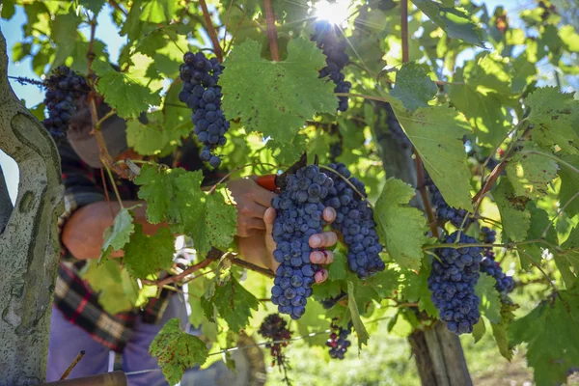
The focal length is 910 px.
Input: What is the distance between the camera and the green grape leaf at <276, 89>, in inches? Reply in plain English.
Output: The camera is separated from the green grape leaf at <276, 89> by 43.4 in.
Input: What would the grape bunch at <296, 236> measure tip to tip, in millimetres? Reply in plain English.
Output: Taking its longest dimension, the grape bunch at <296, 236> measures about 191 mm.
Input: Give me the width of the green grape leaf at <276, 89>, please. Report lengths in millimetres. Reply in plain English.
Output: The breadth of the green grape leaf at <276, 89> is about 138 mm.
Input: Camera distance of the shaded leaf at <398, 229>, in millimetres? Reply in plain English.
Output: Relative to the camera, the shaded leaf at <398, 229> sits at a depth of 1207 mm.
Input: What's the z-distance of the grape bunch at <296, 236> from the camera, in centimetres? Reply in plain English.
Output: The grape bunch at <296, 236> appears at a camera distance of 117.0 cm.
